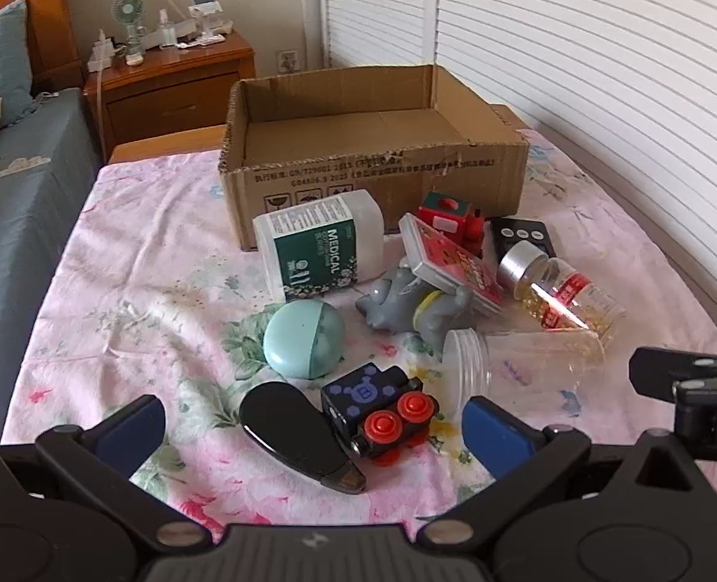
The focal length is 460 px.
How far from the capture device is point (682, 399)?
0.09 m

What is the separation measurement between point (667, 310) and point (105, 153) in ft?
4.24

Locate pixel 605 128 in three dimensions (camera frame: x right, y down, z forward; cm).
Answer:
(35.4, -22.6, 54.7)

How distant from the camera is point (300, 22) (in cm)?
145.0

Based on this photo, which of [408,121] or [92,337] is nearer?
[92,337]

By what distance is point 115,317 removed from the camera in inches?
12.44

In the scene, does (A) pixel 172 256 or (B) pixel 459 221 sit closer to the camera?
(B) pixel 459 221

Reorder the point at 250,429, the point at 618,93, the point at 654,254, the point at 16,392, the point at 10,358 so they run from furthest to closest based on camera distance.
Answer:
the point at 618,93
the point at 10,358
the point at 654,254
the point at 16,392
the point at 250,429

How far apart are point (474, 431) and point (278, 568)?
9.1 centimetres

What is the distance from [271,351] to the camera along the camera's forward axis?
0.911 feet

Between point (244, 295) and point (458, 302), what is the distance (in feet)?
0.52

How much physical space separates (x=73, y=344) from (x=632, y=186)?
26.33 inches

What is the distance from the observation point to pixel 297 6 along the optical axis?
140.5cm

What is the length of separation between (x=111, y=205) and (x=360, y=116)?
31.2 cm

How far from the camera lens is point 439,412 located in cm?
26.4

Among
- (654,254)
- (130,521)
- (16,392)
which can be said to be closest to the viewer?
(130,521)

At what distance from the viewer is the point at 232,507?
0.722 ft

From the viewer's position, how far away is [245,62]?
110.6 centimetres

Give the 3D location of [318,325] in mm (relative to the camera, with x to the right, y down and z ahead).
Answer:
(-25, 22, 286)

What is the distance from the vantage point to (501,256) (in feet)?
1.17

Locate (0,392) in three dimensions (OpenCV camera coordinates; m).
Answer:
(-0.379, 0.111, 0.367)

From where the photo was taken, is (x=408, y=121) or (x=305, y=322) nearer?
(x=305, y=322)

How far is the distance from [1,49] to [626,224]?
55.09 inches
